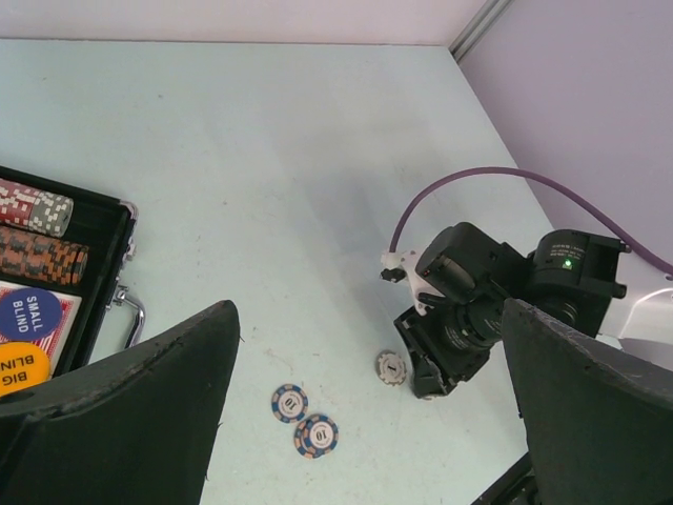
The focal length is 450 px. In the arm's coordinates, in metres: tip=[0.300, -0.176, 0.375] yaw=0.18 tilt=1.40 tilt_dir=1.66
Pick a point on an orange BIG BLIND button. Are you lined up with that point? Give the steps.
Orange BIG BLIND button: pixel (13, 365)
Where the gripper would land if lowered straight down: (194, 431)
Error right in the picture ≈ -0.153 m
Error up in the picture ≈ 0.039 m
Picture right, in the arm's axes = (cos(yaw), sin(yaw)) = (cos(0.18), sin(0.18)) = (0.984, 0.179)
Picture up, in the arm's axes = (-sin(yaw), cos(yaw)) = (-0.179, 0.984)
Move = error right · picture right + error up · picture up = -0.153 · (0.984, 0.179) + 0.039 · (-0.179, 0.984) = (-0.158, 0.011) m
New position = tip + move = (0.300, -0.176) + (-0.158, 0.011) = (0.142, -0.165) m
Distance to move = √((-0.158)² + 0.011²) = 0.158 m
Lined up (within 0.02 m)? 0.158 ≥ 0.02, so no
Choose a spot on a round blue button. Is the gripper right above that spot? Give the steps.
Round blue button: pixel (28, 307)
Where the gripper would land if lowered straight down: (194, 431)
Error right in the picture ≈ -0.158 m
Error up in the picture ≈ 0.088 m
Picture right, in the arm's axes = (cos(yaw), sin(yaw)) = (cos(0.18), sin(0.18)) = (0.984, 0.179)
Picture up, in the arm's axes = (-sin(yaw), cos(yaw)) = (-0.179, 0.984)
Move = error right · picture right + error up · picture up = -0.158 · (0.984, 0.179) + 0.088 · (-0.179, 0.984) = (-0.171, 0.058) m
New position = tip + move = (0.300, -0.176) + (-0.171, 0.058) = (0.129, -0.118) m
Distance to move = √((-0.171)² + 0.058²) = 0.181 m
Lined up (within 0.02 m)? 0.181 ≥ 0.02, so no
